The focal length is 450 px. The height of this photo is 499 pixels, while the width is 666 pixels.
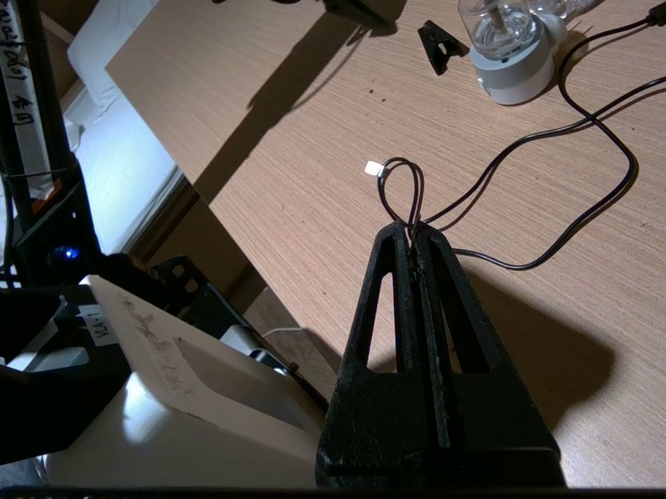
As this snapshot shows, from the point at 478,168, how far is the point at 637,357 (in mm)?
179

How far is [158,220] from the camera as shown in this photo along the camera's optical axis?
4.675ft

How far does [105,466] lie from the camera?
22.1 centimetres

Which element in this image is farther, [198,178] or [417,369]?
[198,178]

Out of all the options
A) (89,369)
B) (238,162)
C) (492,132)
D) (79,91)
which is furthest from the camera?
(79,91)

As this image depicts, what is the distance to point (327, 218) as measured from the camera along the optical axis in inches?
17.08

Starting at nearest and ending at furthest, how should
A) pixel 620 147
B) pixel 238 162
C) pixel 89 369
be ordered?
1. pixel 89 369
2. pixel 620 147
3. pixel 238 162

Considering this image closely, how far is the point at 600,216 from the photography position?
27.9cm

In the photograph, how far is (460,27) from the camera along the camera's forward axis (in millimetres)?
438

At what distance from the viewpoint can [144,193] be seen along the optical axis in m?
1.42

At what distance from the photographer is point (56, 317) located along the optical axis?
0.27 m

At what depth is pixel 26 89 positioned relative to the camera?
0.44 metres

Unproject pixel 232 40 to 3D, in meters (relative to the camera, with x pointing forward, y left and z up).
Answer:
(0.767, 0.164, 0.346)

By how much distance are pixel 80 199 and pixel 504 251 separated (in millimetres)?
438

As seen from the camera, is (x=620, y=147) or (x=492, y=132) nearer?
(x=620, y=147)

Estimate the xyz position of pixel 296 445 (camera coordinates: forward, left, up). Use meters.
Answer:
(0.300, 0.023, -0.130)

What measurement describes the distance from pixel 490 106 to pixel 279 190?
0.24m

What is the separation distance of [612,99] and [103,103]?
7.004 feet

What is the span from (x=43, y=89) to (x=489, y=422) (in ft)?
1.69

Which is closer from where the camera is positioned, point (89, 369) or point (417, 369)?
point (417, 369)

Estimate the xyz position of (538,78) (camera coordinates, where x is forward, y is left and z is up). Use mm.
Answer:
(332, -156, 130)

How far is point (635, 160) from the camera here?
0.28 metres

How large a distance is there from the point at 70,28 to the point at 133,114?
0.85 metres
